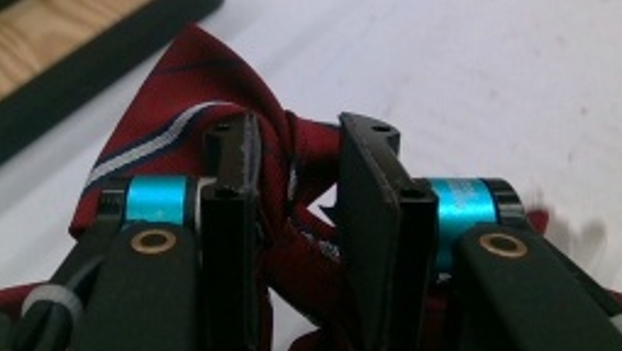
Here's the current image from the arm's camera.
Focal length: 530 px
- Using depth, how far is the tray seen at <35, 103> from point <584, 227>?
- 22.6 cm
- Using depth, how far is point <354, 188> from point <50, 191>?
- 17.1 cm
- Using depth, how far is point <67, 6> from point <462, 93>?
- 21.7 cm
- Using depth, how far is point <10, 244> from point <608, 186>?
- 23.3 cm
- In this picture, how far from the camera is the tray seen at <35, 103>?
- 22.3 cm
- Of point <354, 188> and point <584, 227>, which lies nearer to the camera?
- point <354, 188>
